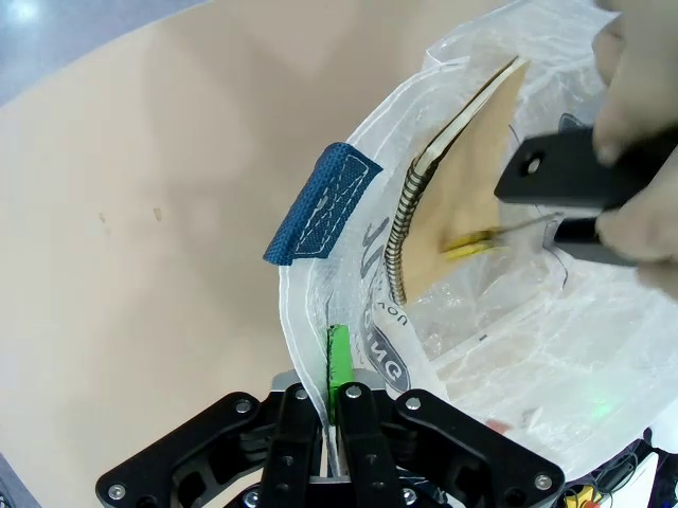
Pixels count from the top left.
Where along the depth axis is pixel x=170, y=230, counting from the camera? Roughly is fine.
13 inches
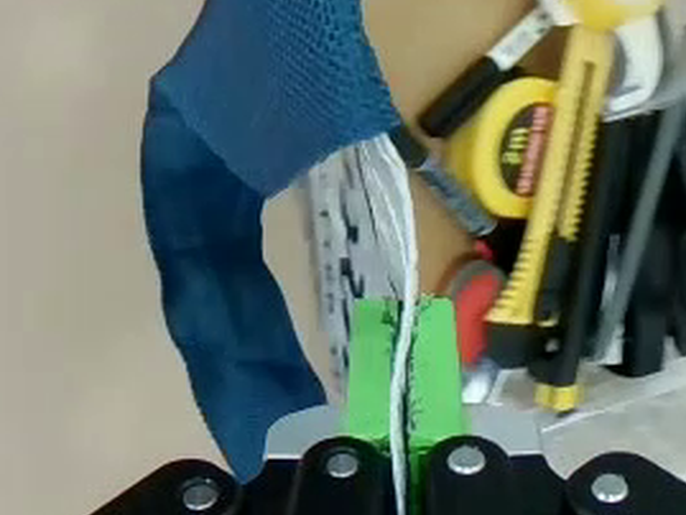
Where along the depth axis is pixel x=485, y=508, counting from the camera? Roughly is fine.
4 inches
